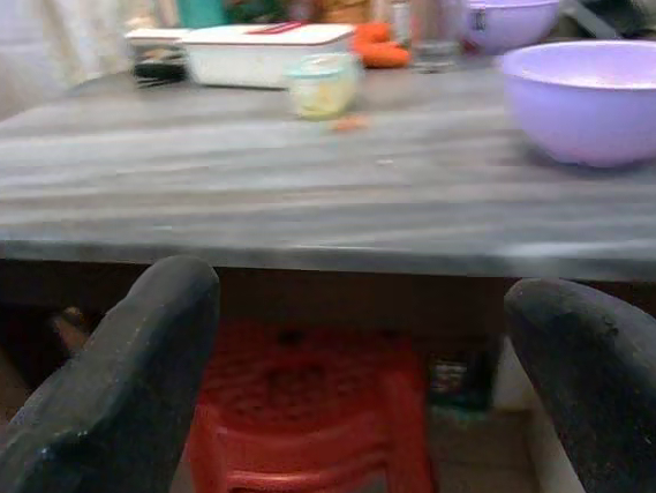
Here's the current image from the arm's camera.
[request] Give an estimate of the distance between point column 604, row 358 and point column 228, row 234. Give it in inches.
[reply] Point column 604, row 358 and point column 228, row 234 sit about 9.6 inches from each other.
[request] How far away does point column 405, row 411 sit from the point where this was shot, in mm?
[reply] Along the camera's viewing axis, point column 405, row 411 is 513 millimetres out.
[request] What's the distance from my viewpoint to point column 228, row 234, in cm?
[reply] The estimated depth of point column 228, row 234 from the camera is 29.0 centimetres.
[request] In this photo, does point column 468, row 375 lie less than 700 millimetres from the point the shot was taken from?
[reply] no
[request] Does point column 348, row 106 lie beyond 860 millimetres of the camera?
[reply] no
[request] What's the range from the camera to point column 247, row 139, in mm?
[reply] Measured from the camera, point column 247, row 139 is 435 millimetres away.
